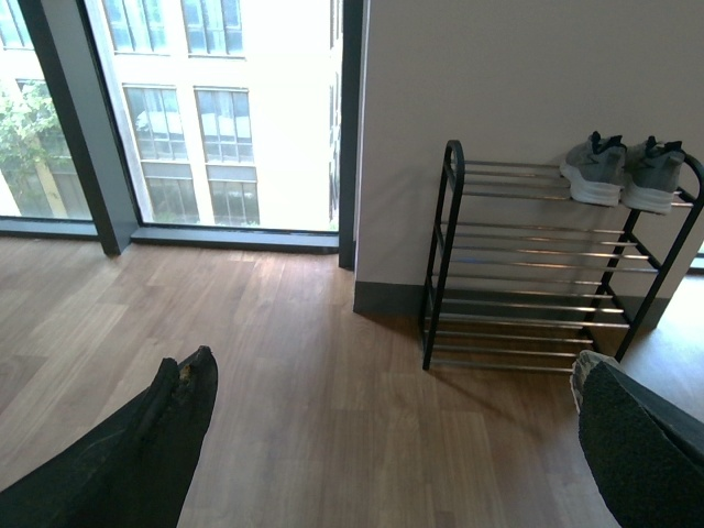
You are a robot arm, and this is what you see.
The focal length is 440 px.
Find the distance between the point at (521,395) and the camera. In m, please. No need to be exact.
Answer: roughly 0.99 meters
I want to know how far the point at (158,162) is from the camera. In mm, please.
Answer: roughly 1552 millimeters
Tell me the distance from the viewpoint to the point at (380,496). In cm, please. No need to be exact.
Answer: roughly 80 centimeters
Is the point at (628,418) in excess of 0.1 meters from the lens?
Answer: no
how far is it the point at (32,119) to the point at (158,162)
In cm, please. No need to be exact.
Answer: roughly 42 centimeters
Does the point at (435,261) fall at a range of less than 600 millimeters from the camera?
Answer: no
